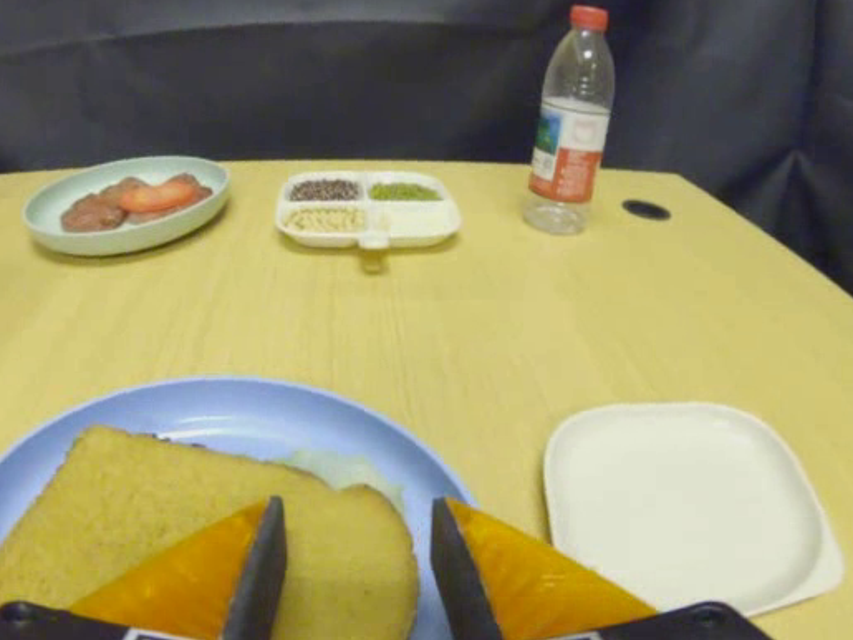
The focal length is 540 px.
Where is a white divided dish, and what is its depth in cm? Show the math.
Location: (368, 208)
Edge pixels: (275, 211), (459, 211)
Size in pixels = 459 − 275 = 184 px
True size ≈ 16.5 cm
Depth = focal length × true size / size in pixels = 540 × 16.5 / 184 = 48.4 cm
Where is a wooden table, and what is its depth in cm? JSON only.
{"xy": [462, 332], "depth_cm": 33.1}
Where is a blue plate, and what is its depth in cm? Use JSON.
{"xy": [232, 413], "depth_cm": 23.5}
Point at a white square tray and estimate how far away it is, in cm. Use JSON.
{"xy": [686, 503], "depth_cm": 19.6}
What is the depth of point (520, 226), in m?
0.493
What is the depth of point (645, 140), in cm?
80.2
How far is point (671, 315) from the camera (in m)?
0.352
